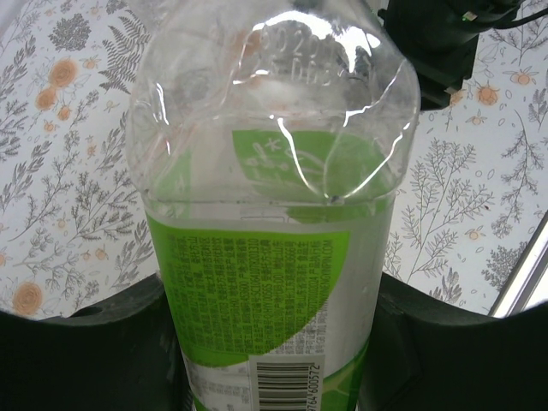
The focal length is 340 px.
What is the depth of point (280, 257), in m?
0.06
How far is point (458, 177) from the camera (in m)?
0.34
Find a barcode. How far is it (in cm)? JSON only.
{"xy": [286, 384], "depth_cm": 7.7}
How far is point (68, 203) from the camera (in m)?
0.41
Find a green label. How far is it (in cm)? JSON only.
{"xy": [244, 290], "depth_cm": 6.5}
